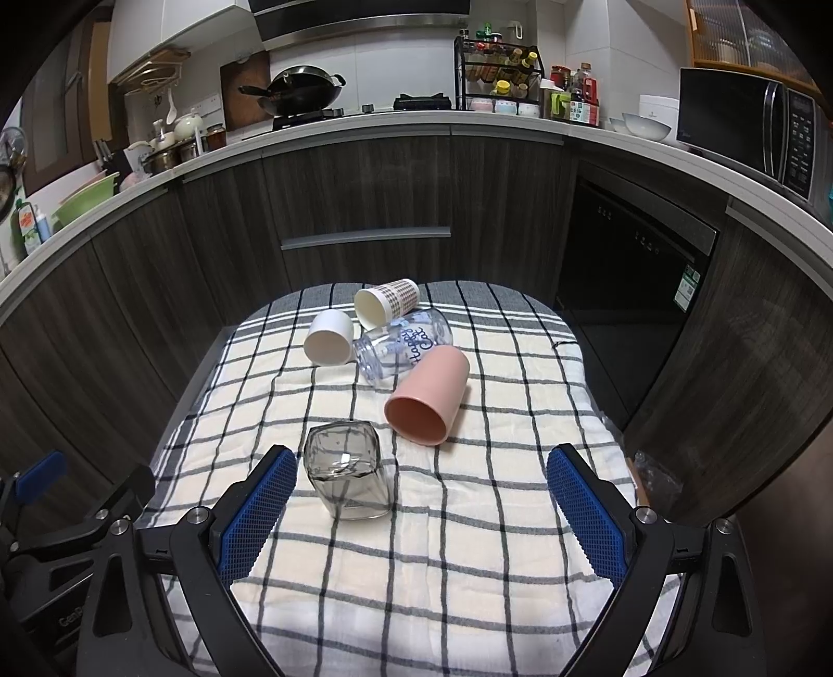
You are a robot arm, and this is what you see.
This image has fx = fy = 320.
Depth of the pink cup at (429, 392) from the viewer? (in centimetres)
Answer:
31.8cm.
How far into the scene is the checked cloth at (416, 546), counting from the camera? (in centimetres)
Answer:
26.1cm.
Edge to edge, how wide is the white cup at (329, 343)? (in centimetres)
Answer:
6.6cm.
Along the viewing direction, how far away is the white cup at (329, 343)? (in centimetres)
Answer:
42.0cm.
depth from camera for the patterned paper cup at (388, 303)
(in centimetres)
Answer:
46.5cm.
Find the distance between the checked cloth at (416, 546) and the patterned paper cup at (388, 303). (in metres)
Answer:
0.330m.
